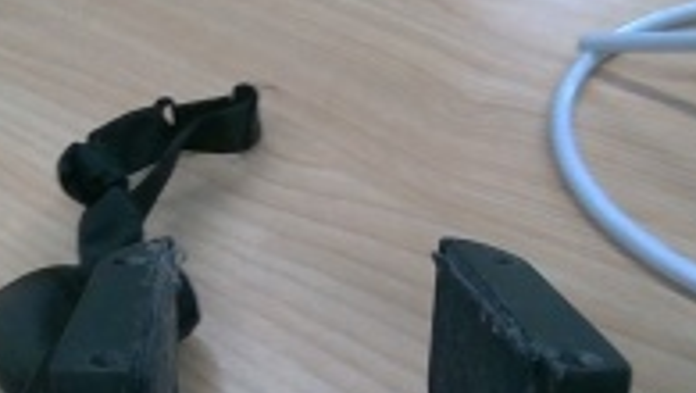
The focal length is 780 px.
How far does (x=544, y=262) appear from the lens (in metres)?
0.185

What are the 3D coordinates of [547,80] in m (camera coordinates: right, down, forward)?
(0.057, -0.033, 0.239)

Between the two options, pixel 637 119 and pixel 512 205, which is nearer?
pixel 512 205

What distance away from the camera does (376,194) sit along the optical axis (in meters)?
0.205

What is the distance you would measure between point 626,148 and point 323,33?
0.104m

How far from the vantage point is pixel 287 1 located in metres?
0.283

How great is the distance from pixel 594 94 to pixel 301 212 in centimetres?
9.3

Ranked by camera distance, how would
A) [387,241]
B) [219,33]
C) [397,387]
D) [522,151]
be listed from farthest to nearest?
[219,33] → [522,151] → [387,241] → [397,387]

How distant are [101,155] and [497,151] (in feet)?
0.345

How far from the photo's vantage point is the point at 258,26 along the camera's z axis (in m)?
0.272

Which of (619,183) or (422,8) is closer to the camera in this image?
(619,183)

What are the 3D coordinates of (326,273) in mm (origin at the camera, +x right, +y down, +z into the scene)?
(-6, 18, 184)

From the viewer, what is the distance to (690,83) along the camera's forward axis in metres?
0.234

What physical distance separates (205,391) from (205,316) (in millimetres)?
21

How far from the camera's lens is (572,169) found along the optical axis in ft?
0.662

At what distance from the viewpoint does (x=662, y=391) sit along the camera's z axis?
158 mm

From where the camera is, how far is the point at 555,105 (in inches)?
8.79

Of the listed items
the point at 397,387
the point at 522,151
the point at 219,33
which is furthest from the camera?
the point at 219,33

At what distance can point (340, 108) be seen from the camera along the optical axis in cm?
23.3

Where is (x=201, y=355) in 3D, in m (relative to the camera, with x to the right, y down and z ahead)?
(-0.032, 0.035, 0.167)

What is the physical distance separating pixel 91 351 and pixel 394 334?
0.347ft

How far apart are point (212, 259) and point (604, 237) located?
93 mm

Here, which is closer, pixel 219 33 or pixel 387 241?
pixel 387 241
